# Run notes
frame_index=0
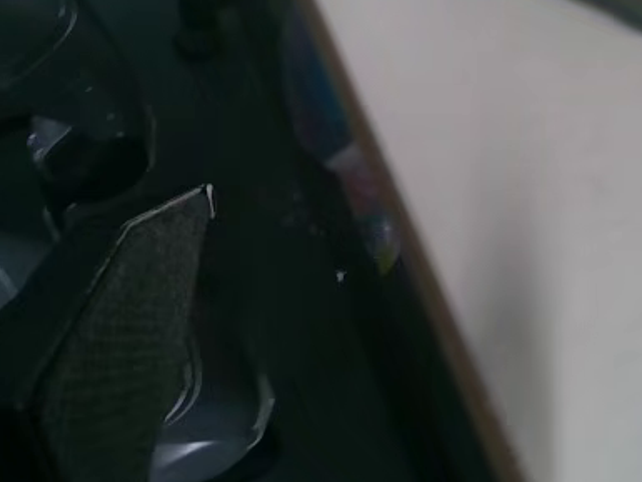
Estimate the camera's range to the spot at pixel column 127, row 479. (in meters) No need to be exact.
0.08

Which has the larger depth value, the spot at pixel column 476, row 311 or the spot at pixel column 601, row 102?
spot at pixel column 601, row 102

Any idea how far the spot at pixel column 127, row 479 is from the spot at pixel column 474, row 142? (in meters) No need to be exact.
0.12

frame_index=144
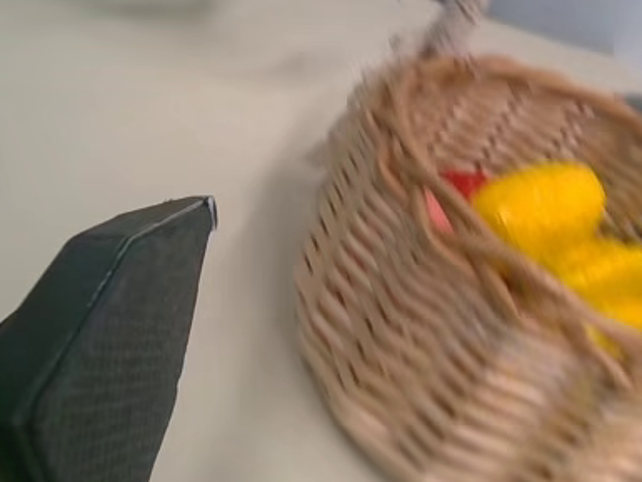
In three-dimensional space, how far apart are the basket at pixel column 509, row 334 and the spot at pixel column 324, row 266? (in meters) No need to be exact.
0.08

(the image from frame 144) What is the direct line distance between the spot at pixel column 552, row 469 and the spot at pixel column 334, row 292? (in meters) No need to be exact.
0.09

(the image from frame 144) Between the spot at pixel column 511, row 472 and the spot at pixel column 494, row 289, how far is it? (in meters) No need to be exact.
0.06

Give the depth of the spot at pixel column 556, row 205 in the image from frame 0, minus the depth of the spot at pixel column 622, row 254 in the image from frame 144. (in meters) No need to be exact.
-0.14

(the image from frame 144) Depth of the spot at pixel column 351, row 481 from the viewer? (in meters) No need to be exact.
0.23

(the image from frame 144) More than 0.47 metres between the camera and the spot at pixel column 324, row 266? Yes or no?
No

